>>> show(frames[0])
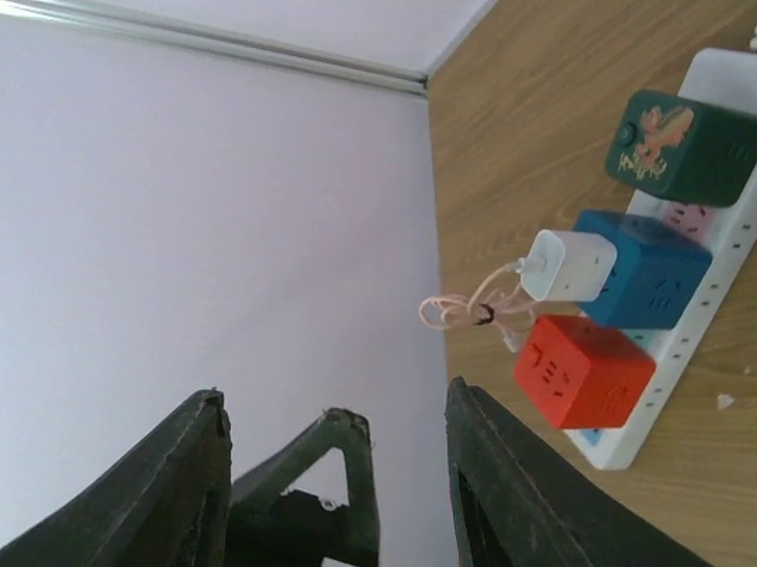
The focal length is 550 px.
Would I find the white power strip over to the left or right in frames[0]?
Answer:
right
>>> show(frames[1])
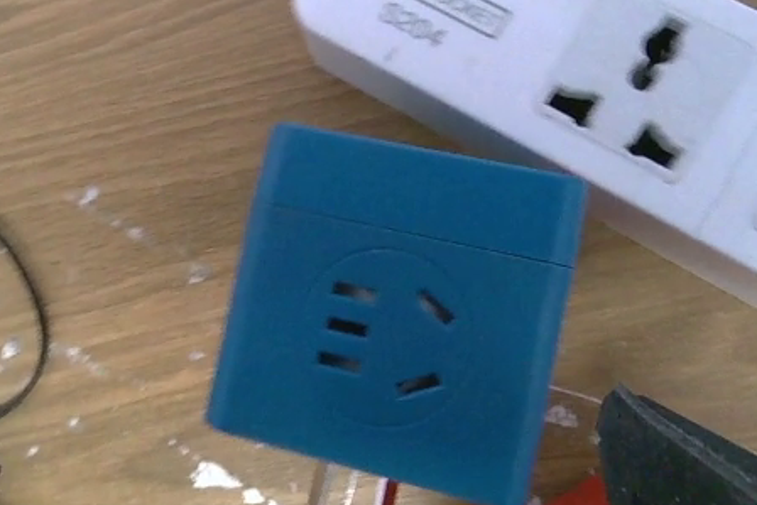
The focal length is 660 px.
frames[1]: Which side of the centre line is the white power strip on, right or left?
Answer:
right
